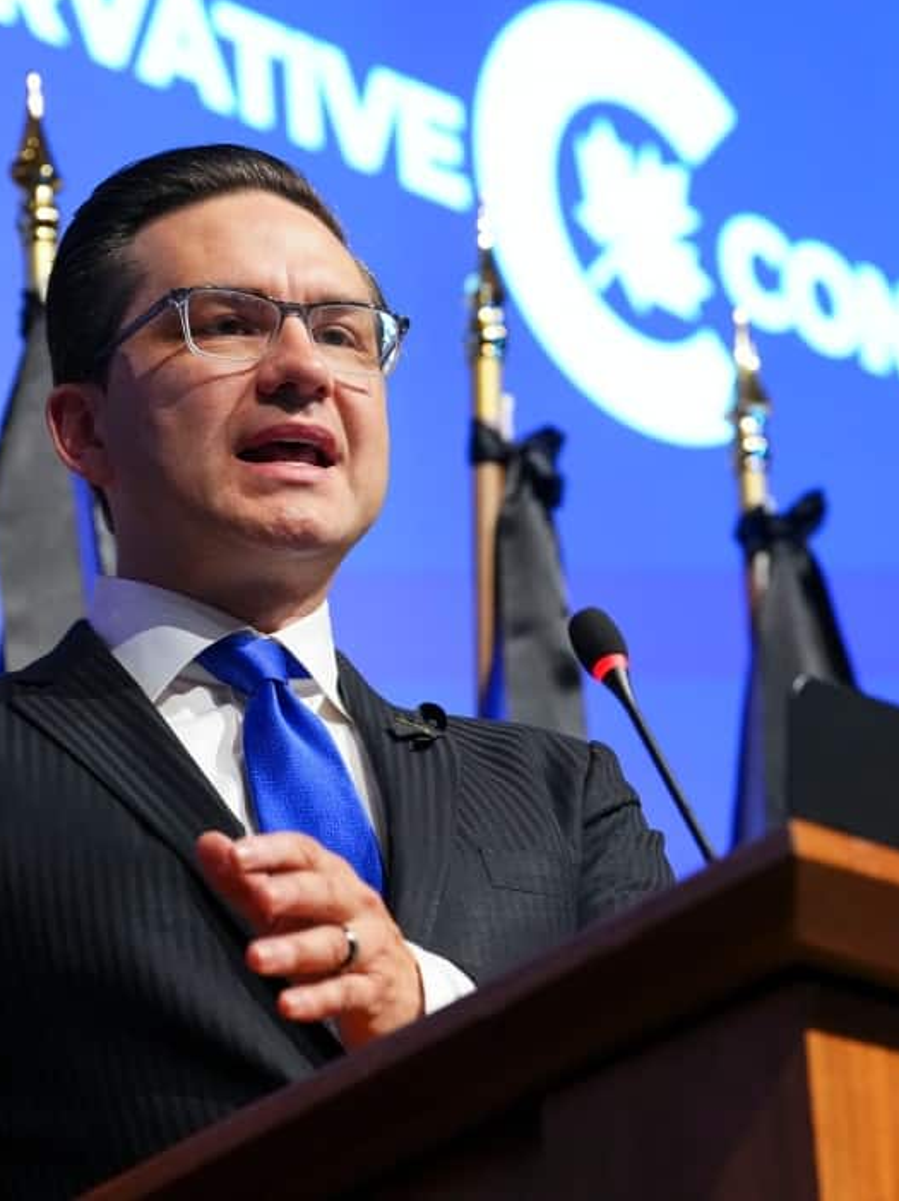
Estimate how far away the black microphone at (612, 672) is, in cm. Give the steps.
Edges: (575, 611), (715, 856)
Actual span across the line of sight ≈ 19.5 cm
Apparent span = sqrt((715 - 575)^2 + (856 - 611)^2) = 282 px
Focal length ≈ 3020 px
Depth = focal length * actual span / apparent span = 3020 * 19.5 / 282 = 208.8 cm
